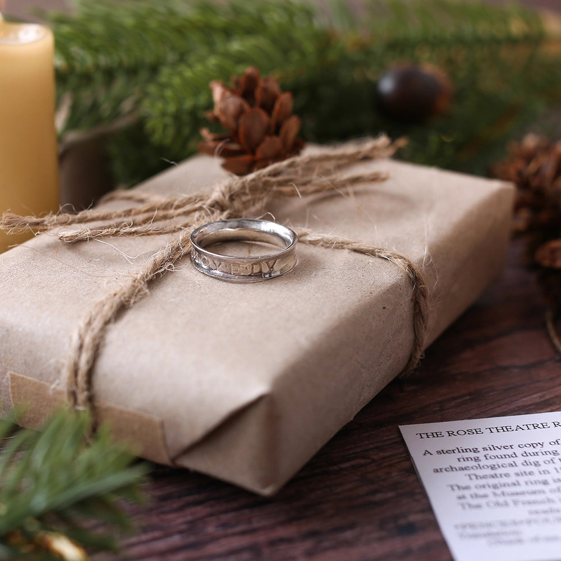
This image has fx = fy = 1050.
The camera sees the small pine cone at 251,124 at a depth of 24.5 centimeters.
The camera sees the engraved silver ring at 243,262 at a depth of 21.0 centimeters.
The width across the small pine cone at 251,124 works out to 2.5 centimeters.
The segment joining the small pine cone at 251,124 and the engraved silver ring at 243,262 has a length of 4.9 centimeters.
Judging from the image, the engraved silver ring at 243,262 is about 2.1 centimeters long.
